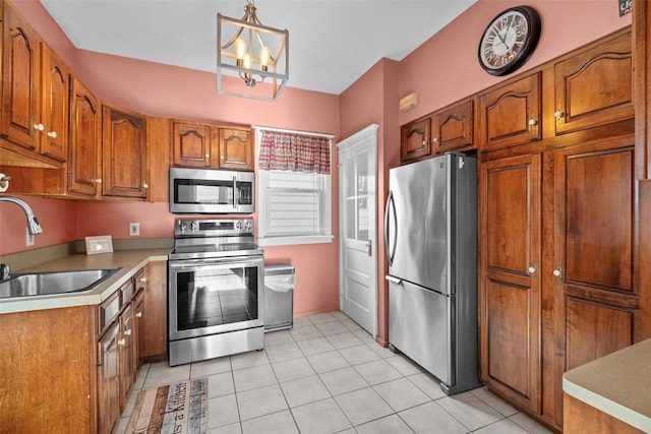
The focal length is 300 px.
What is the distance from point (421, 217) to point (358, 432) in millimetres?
1539

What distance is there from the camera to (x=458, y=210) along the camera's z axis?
7.02 ft

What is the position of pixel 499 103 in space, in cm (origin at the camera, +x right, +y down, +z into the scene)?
(121, -79, 205)

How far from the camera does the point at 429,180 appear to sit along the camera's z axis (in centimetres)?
227

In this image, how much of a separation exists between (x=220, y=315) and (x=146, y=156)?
1.65 m

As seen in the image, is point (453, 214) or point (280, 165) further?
point (280, 165)

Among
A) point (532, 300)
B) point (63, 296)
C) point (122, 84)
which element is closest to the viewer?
point (63, 296)

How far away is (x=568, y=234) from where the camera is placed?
1672 millimetres

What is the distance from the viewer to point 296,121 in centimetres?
368

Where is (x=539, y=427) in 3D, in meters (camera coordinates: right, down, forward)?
(1.31, 1.29, 1.80)

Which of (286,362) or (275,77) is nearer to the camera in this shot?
(275,77)

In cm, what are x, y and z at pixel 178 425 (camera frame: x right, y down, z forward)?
(-93, 131, 186)

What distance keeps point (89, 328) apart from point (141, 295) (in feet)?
3.39

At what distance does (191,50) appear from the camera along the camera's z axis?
2.85m

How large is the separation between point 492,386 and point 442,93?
2.32m

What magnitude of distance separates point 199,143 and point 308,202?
142 centimetres

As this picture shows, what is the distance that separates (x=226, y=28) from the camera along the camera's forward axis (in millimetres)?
2557

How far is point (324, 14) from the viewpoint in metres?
2.35

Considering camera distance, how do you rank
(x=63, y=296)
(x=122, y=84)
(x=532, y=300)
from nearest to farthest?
(x=63, y=296) → (x=532, y=300) → (x=122, y=84)

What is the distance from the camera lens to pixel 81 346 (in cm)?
142

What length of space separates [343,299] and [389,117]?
227 cm

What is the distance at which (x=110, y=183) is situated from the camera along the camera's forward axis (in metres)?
2.54
